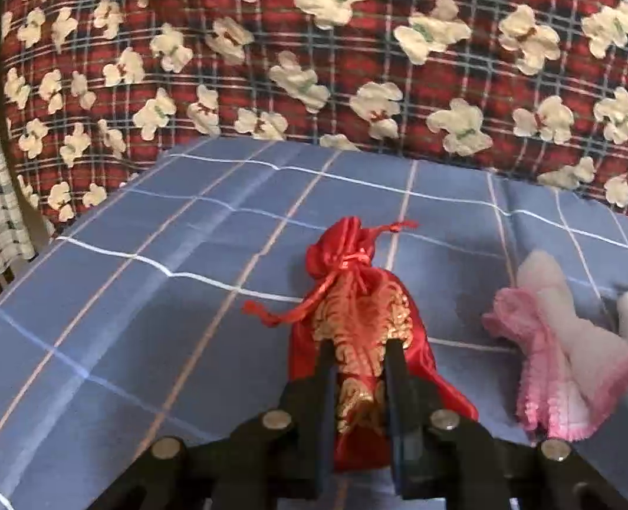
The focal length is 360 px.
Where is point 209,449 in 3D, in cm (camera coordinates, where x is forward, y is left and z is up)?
(7.2, 2.5, -4.4)

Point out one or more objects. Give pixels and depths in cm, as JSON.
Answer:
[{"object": "red pouch", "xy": [366, 322], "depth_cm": 12.0}, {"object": "red bear-print blanket", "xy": [431, 4], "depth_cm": 28.1}]

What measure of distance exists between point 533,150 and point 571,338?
0.962 ft

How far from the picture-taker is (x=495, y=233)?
0.279 m

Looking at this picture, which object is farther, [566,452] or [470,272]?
[470,272]

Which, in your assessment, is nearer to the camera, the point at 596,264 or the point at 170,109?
the point at 596,264

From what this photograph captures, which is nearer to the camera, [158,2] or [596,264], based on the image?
[596,264]

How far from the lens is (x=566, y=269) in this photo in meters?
0.247

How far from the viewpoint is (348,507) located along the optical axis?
11.8 cm

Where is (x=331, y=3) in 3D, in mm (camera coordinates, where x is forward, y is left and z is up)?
(307, -9, 259)

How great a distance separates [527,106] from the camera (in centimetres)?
31.6

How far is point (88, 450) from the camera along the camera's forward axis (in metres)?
0.128

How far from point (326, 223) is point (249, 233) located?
0.062m

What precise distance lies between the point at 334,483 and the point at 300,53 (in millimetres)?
391

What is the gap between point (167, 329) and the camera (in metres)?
0.193

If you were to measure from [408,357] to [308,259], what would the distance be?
7.0 cm

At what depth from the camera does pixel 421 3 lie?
28.2cm

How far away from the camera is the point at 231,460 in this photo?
6.4 centimetres
